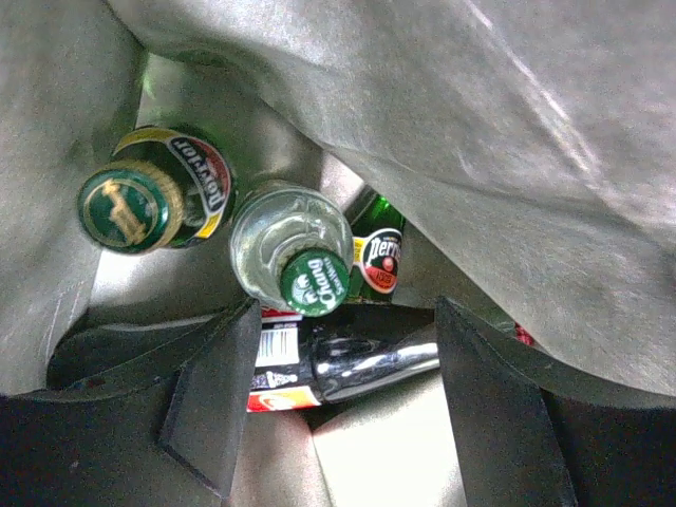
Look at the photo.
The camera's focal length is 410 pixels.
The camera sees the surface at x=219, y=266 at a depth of 12.0 inches.
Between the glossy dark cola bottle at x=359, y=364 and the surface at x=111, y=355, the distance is 5.9 inches.
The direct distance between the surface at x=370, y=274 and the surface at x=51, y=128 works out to 7.4 inches.
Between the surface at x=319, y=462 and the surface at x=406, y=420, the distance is 2.4 inches.
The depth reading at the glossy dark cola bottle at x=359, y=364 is 8.6 inches.
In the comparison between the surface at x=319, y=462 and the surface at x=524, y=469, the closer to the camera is the surface at x=524, y=469.
